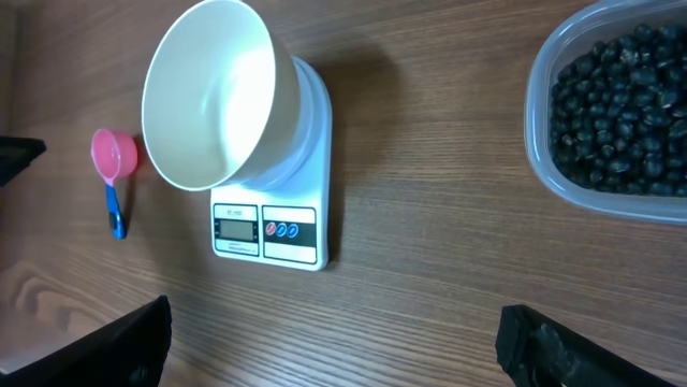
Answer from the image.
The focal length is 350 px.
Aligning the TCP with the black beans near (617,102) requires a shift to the right.
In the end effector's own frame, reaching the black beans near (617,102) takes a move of 162 mm right, 36 mm up and 135 mm forward.
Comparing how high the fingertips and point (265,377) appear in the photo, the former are higher.
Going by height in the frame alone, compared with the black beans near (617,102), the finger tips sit lower.
